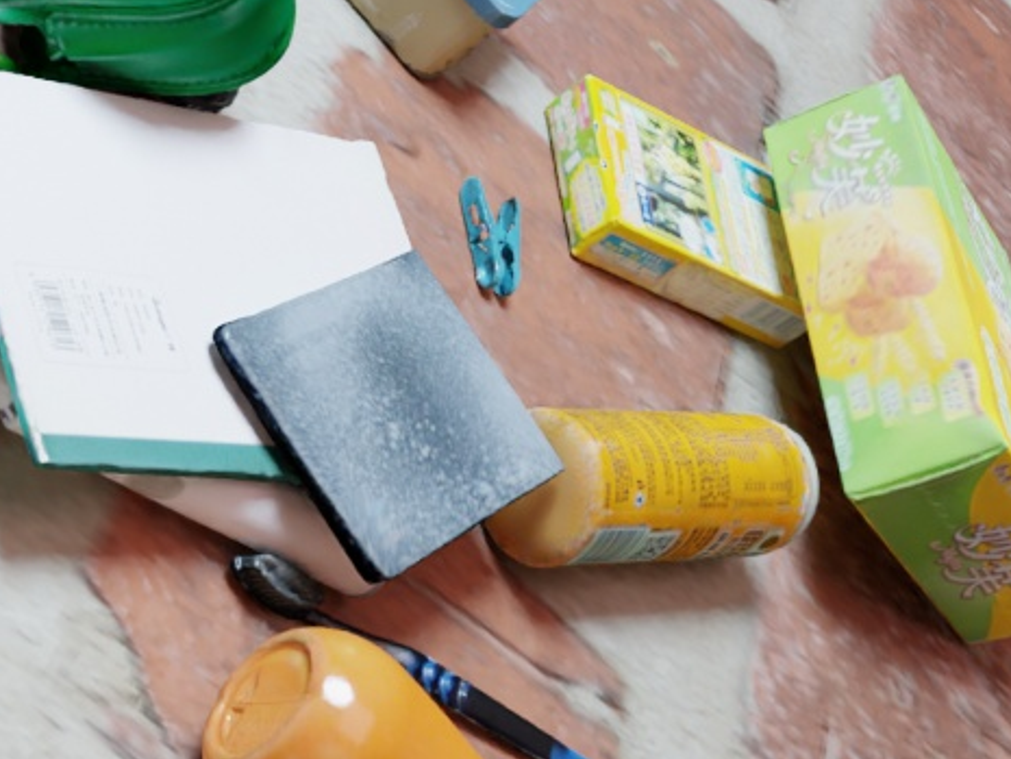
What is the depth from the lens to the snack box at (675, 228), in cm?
91.4
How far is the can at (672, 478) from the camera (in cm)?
76.3
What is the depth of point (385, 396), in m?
0.658
